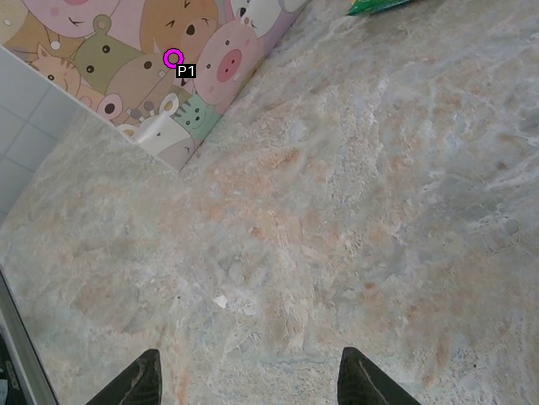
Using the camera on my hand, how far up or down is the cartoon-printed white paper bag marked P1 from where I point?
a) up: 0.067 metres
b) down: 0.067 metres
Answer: a) up: 0.067 metres
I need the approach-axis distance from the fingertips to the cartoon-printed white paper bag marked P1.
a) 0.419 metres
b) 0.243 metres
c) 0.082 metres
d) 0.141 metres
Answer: b) 0.243 metres
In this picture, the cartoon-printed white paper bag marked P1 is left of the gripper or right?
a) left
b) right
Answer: a) left
